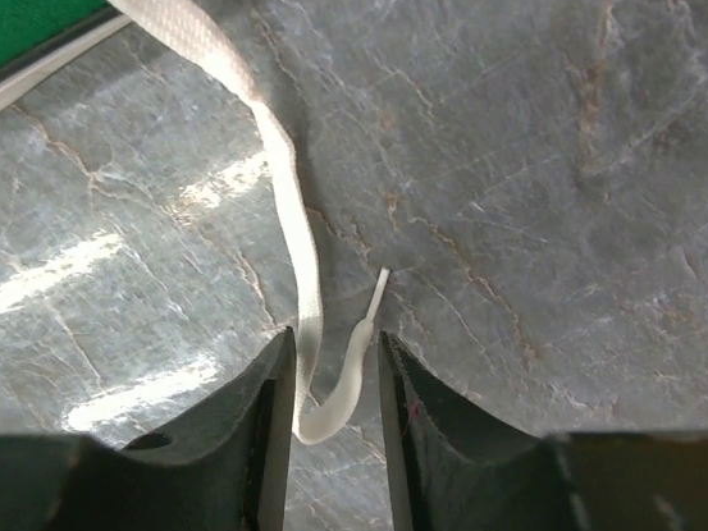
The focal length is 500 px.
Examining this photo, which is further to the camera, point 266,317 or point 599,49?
point 266,317

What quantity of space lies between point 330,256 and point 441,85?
0.055 m

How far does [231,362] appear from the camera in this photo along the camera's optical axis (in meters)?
0.169

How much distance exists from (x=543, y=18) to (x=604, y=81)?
2.1cm

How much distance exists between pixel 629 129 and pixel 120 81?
5.01 inches

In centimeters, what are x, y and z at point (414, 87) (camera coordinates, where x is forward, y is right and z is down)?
(12.2, 1.5, -4.3)

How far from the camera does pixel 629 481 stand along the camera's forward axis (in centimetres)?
3.2

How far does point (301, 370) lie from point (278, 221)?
5.2 centimetres

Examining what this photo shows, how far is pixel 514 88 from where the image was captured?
12.1 cm

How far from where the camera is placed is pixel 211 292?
15.6 centimetres

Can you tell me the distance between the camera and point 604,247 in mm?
139

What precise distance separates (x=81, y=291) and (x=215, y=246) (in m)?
0.051

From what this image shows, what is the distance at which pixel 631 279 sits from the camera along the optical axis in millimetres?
143

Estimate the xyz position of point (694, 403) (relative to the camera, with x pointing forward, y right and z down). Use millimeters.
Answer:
(163, 111, 45)

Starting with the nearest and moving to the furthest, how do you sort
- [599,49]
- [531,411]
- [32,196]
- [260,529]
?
1. [260,529]
2. [599,49]
3. [32,196]
4. [531,411]

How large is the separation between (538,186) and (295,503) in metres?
0.157

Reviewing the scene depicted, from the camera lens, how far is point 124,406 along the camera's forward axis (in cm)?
18.3

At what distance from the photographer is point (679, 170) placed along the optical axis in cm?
12.7

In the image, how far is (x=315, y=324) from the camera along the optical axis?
15.6 cm

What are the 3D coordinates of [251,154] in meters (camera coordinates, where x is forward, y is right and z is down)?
(0.133, -0.027, -0.030)

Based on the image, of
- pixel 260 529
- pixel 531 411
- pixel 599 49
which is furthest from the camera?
pixel 531 411

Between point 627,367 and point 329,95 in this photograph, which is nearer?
point 329,95

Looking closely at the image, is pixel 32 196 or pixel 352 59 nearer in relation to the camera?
pixel 352 59
